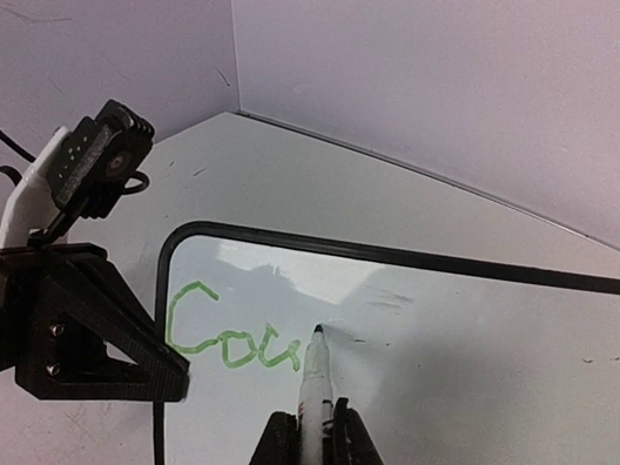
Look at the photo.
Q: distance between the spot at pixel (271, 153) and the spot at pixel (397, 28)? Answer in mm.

270 millimetres

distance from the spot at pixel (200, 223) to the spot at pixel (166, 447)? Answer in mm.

108 millimetres

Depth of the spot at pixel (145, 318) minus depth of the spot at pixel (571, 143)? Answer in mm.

-266 millimetres

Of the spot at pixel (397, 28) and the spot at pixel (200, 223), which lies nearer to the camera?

The spot at pixel (200, 223)

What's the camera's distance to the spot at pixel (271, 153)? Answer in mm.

624 millimetres

